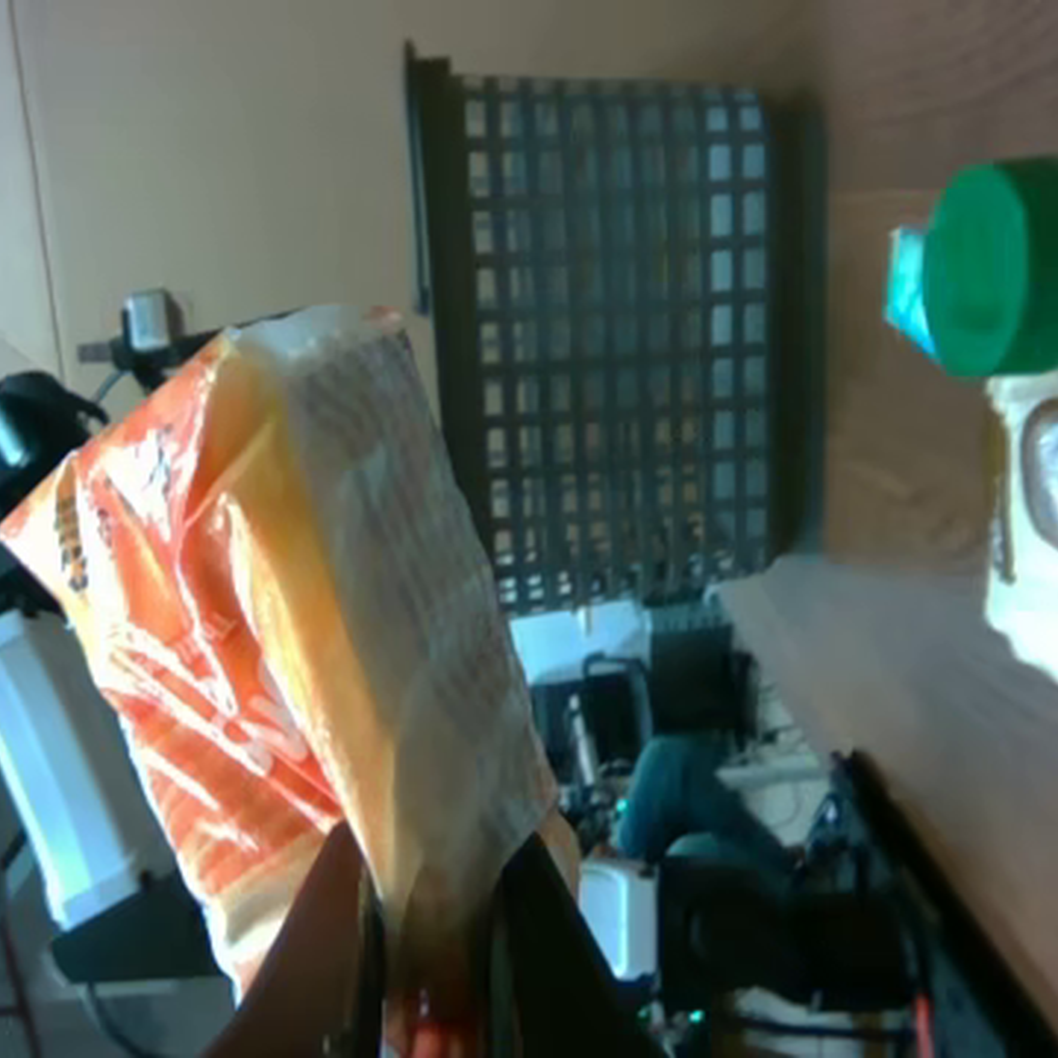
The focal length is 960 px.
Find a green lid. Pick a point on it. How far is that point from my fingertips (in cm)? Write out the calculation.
Where the fingertips would meet: at (465, 875), depth ≈ 9.5 cm
Green lid: at (1015, 274), depth ≈ 26.9 cm
Forward = object depth - fingertip depth = 26.9 - 9.5 = 17.4 cm
Right of the fingertips ≈ 15.6 cm
Down from the fingertips ≈ -10.6 cm
Total distance = √(forward² + right² + down²) = √(17.4² + 15.6² + (-10.6)²) = 25.7 cm
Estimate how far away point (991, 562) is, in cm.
41.5
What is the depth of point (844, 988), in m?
0.493
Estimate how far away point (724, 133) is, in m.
0.626
